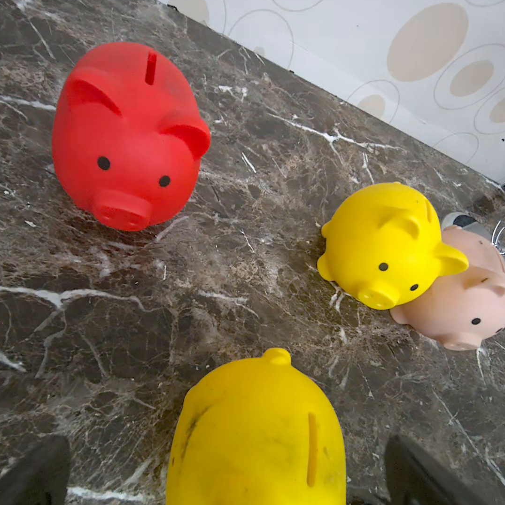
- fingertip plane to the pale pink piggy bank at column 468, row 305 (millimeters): 192
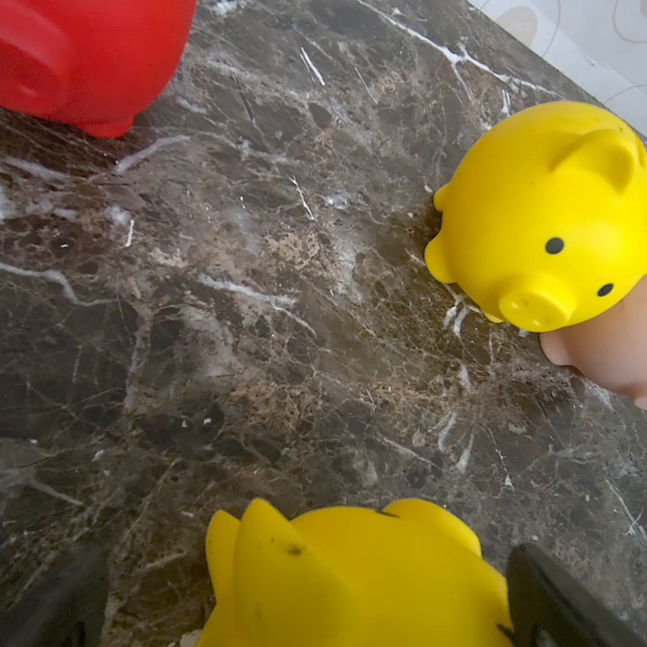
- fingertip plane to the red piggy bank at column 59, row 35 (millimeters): 78
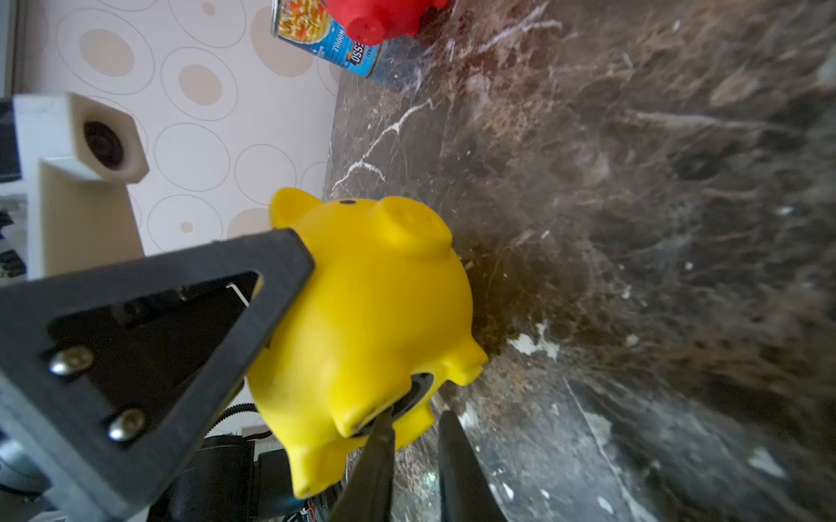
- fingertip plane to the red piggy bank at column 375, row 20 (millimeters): 185
